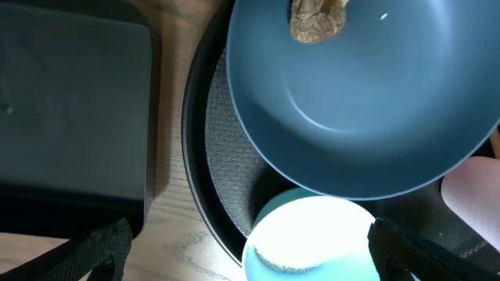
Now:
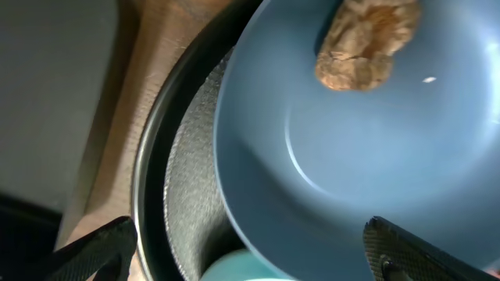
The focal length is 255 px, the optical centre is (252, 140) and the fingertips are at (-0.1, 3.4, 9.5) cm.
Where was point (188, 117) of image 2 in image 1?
[211, 98]
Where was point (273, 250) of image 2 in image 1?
[300, 174]
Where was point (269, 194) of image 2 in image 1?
[285, 140]
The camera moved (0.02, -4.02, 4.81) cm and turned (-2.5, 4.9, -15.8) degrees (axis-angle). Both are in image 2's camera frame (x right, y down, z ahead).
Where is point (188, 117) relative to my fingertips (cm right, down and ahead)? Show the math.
Same point in image 1: (211, 98)
Lens distortion: small
With the camera's turn undone = (211, 98) rotated by (2.5, -4.9, 15.8) degrees = (203, 73)
Disparity in y = 73 − 117 = -44 px
Pixels from centre = 73 − 140 = -67 px
Depth = (focal length × move down − pixels from centre × move ahead) ÷ disparity = (255 × (-4.02) − (-67) × 4.81) ÷ (-44) = (-1025.1 − (-322.27)) ÷ (-44) = -702.83 ÷ (-44) = 16.0 cm
Right of the camera = (x − centre x) × depth ÷ focal length = (188 − 252) × 16.0 ÷ 255 = -4.0 cm
Down from the camera = (y − centre y) × depth ÷ focal length = (117 − 140) × 16.0 ÷ 255 = -1.4 cm
From the fingertips = (right, down, depth) − fingertips = (-4.0, -1.4, 16.0) − (-0.1, 3.4, 9.5) = (-3.9, -4.8, 6.5) cm
Is that point where the fingertips would close? no
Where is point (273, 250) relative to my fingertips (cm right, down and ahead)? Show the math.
Same point in image 1: (300, 174)
Lens distortion: small
With the camera's turn undone = (300, 174) rotated by (2.5, -4.9, 15.8) degrees = (268, 171)
Disparity in y = 171 − 250 = -79 px
Pixels from centre = 171 − 140 = 31 px
Depth = (focal length × move down − pixels from centre × move ahead) ÷ disparity = (255 × (-4.02) − 31 × 4.81) ÷ (-79) = (-1025.1 − 149.11) ÷ (-79) = -1174.21 ÷ (-79) = 14.9 cm
Right of the camera = (x − centre x) × depth ÷ focal length = (273 − 252) × 14.9 ÷ 255 = 1.2 cm
Down from the camera = (y − centre y) × depth ÷ focal length = (250 − 140) × 14.9 ÷ 255 = 6.4 cm
From the fingertips = (right, down, depth) − fingertips = (1.2, 6.4, 14.9) − (-0.1, 3.4, 9.5) = (1.3, 3.0, 5.4) cm
Is that point where the fingertips would close? no
